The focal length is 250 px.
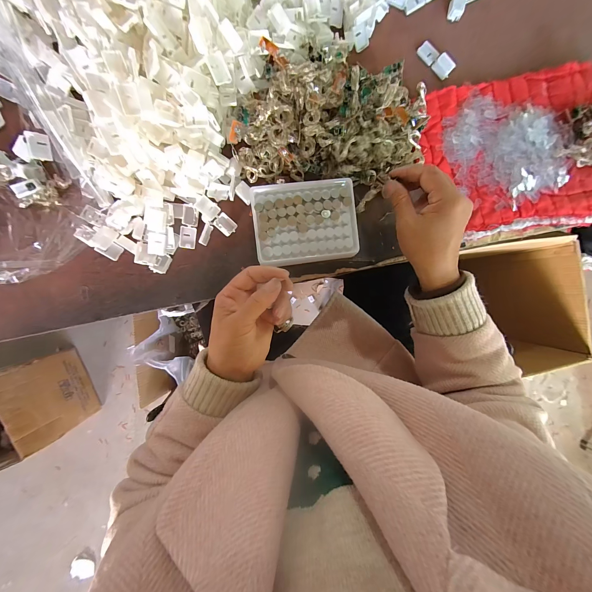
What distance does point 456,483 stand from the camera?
0.178 meters

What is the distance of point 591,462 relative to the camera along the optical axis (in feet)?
3.975

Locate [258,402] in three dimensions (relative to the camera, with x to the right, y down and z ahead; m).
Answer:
(-0.039, 0.111, 0.263)

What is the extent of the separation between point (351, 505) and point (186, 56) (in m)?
0.447

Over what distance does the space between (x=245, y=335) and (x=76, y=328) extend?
3.644 ft

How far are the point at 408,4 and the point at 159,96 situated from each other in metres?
0.365

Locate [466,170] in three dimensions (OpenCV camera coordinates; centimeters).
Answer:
(24.6, -18.0, 36.3)

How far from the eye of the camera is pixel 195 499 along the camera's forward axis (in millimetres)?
193

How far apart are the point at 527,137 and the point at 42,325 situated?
0.707 meters

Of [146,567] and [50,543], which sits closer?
[146,567]

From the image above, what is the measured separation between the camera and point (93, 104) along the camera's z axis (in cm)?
25.5

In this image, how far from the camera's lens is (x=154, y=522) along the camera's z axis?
0.181 meters

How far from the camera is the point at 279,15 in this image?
0.296 metres

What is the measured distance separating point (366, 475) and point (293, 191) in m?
0.301

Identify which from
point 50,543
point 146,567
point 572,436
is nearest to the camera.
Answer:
point 146,567

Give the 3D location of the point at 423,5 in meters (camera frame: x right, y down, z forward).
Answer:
(0.179, -0.408, 0.354)

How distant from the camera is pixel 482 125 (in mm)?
358

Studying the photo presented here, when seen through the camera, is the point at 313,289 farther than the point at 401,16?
Yes

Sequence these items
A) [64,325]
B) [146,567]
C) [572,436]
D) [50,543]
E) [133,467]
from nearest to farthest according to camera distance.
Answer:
[146,567]
[133,467]
[64,325]
[50,543]
[572,436]

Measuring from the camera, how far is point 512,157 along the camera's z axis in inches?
14.23

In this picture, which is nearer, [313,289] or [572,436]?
[313,289]

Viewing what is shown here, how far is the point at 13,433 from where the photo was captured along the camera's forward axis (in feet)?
2.324

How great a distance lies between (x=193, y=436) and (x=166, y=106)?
357 millimetres
